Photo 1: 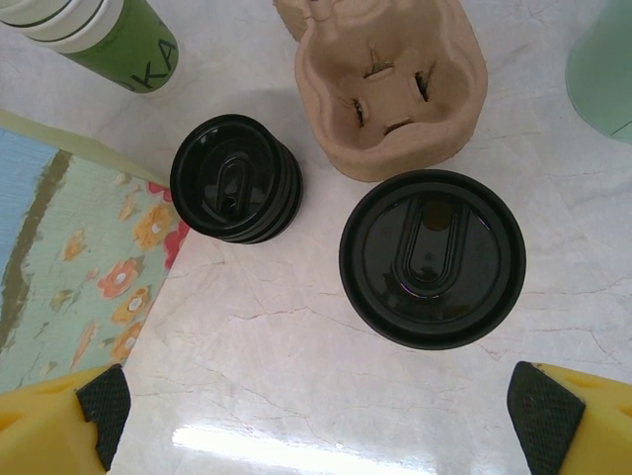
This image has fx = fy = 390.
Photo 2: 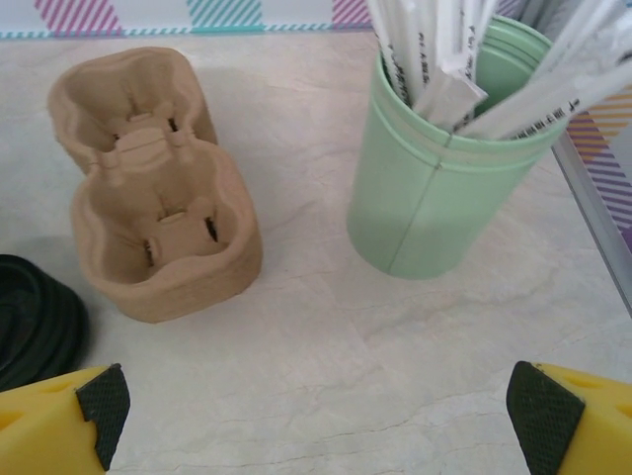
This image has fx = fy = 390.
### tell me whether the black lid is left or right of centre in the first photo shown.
right

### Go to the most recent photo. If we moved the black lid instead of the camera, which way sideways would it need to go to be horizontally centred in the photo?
right

